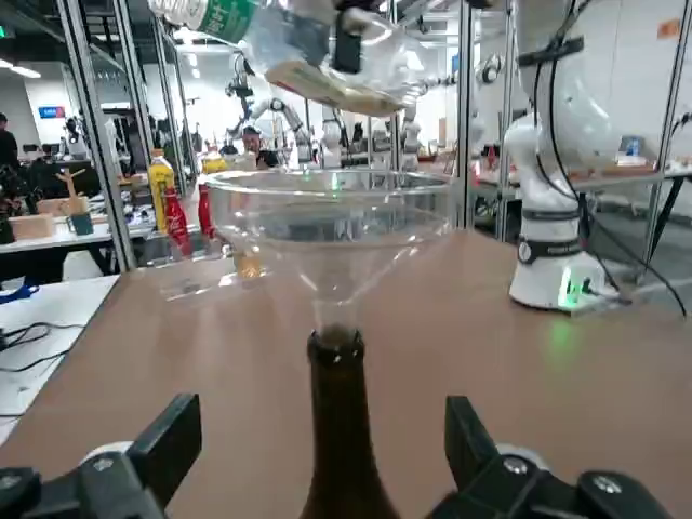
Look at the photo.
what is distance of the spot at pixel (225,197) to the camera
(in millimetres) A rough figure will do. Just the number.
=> 187
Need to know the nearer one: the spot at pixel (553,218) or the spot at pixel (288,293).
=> spot at pixel (553,218)
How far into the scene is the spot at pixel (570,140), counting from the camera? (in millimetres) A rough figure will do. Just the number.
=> 788
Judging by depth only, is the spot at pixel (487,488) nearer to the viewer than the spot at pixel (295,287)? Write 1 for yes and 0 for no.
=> 1
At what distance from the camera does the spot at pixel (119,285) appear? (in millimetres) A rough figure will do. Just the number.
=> 1194
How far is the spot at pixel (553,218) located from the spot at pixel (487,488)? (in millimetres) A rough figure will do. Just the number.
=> 885
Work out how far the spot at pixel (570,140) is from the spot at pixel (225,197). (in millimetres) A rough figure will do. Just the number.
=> 794
